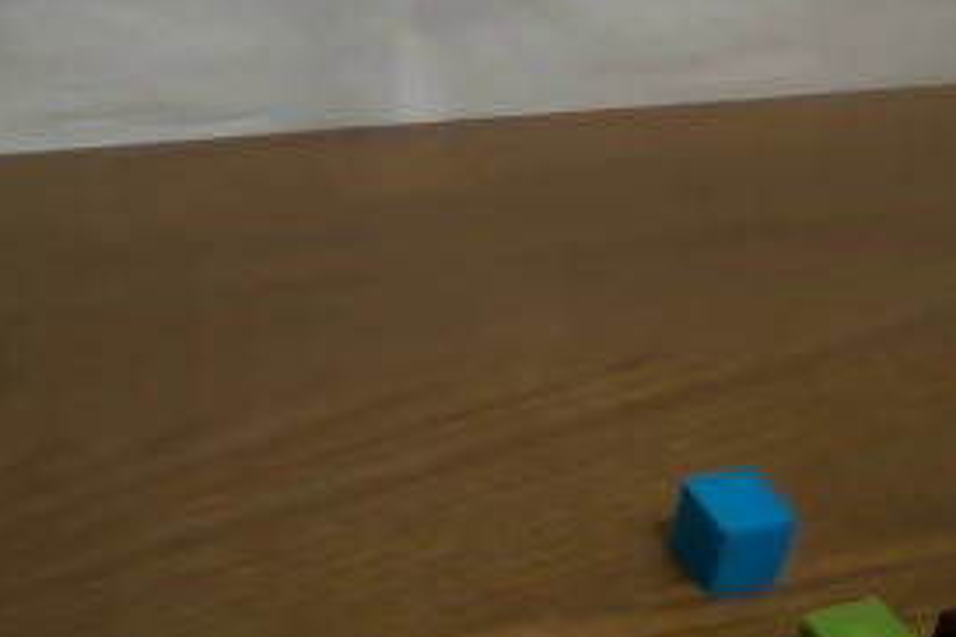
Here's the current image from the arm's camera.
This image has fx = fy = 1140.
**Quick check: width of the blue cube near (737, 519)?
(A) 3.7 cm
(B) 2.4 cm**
(A)

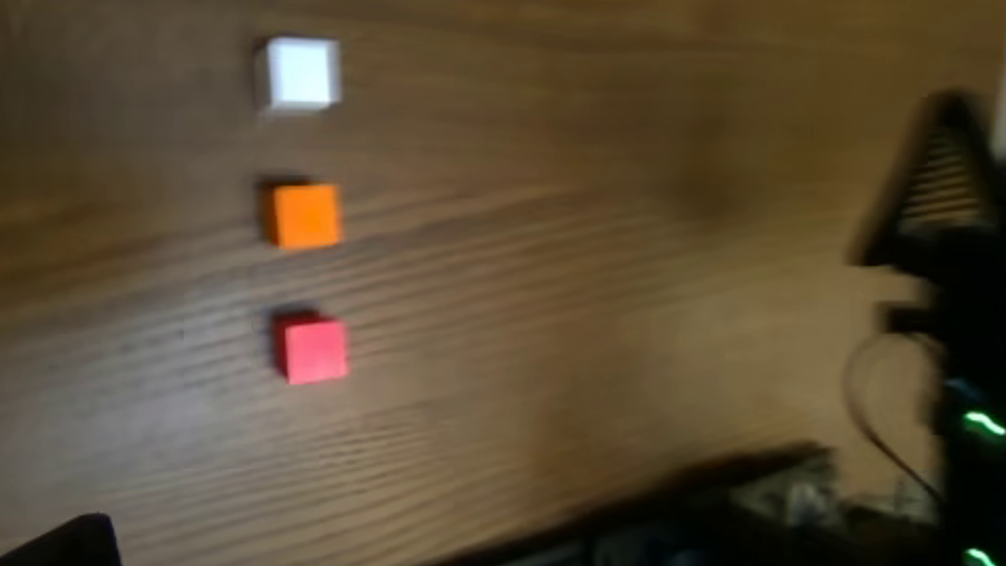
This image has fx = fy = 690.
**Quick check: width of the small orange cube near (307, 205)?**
3.0 cm.

